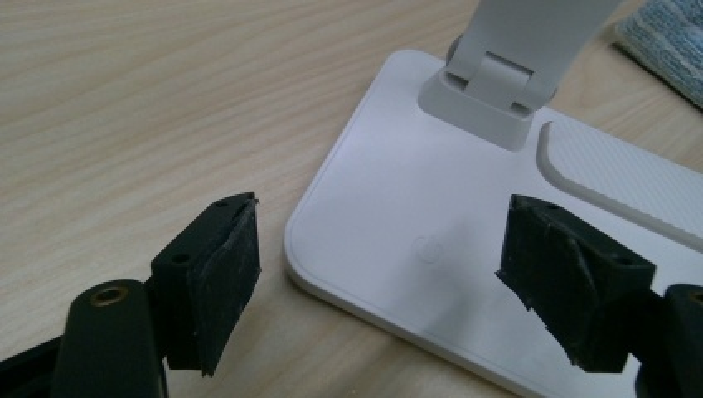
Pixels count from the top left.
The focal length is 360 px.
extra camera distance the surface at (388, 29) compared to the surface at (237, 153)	0.067 metres
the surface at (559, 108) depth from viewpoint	0.196 metres
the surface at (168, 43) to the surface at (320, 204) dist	0.112 metres
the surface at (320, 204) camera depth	0.124 metres
